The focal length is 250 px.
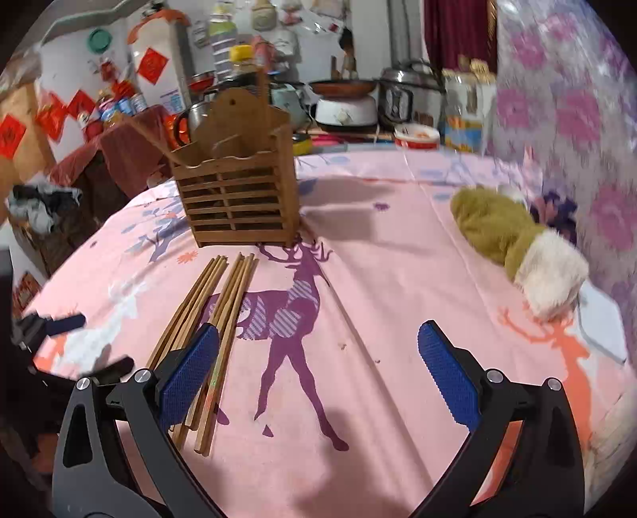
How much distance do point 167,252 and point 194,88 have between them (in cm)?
203.8

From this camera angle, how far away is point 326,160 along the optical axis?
1.645 ft

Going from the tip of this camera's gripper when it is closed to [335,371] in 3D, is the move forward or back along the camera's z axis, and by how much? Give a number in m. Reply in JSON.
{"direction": "forward", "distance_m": 0.035}

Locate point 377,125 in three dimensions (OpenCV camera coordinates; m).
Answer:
(0.206, -0.459, 0.767)

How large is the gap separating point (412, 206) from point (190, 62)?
8.801ft

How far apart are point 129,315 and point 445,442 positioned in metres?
0.326

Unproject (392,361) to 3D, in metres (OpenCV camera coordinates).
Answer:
(0.055, 0.079, 0.165)

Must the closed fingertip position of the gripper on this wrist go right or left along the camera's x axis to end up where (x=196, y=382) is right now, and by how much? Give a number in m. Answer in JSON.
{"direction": "left", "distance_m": 0.050}

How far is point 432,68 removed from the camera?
60.3 centimetres

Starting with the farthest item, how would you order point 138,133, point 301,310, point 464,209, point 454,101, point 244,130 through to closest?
point 138,133 > point 454,101 > point 244,130 > point 464,209 > point 301,310

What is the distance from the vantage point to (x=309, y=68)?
1792 millimetres

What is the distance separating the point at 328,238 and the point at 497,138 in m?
0.550

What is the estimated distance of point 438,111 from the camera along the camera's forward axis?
0.675 m

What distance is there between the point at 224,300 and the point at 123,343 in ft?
0.430

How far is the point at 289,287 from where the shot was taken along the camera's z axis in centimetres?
23.6

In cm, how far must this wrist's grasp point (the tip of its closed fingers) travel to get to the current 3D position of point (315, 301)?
8.9

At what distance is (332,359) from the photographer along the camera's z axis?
0.172 metres

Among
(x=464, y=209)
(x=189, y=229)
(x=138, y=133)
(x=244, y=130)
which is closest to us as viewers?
(x=464, y=209)

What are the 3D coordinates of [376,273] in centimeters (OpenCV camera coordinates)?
(5.6, 1.8, 23.8)

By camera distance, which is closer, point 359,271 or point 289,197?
point 359,271

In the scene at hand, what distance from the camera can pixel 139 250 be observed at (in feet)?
1.053

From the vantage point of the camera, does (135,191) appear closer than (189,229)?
No

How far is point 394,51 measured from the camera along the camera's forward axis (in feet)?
4.774

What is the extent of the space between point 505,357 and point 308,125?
926 mm

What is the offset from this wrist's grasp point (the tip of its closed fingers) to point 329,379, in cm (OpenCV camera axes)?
(0.6, 5.3, 3.1)

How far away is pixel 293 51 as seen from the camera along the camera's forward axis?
162.4 centimetres
